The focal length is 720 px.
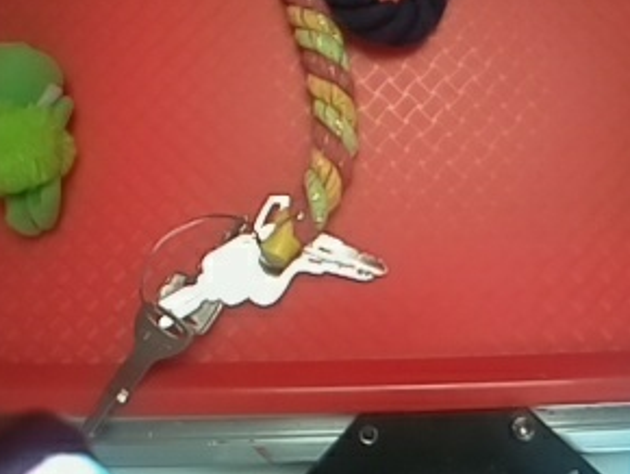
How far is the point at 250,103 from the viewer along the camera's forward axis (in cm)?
30.8

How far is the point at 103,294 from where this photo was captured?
12.13 inches

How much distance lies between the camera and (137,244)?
1.010 ft

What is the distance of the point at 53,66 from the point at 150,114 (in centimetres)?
4.6

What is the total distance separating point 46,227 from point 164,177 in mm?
52

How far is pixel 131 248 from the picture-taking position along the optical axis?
1.011 ft

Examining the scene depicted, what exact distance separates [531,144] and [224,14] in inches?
5.64

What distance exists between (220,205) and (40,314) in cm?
8.8

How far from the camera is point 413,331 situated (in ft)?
0.97

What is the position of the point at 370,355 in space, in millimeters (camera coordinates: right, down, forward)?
(22, 49, 297)

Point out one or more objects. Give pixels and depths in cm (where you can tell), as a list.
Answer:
- green animal [22,135]: 29.9 cm
- multicoloured twisted rope [300,25]

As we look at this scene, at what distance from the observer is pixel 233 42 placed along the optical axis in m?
0.31

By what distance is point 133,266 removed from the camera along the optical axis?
1.009ft

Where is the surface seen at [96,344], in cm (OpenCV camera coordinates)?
(-9.1, 4.5, 30.7)

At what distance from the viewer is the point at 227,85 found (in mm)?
309
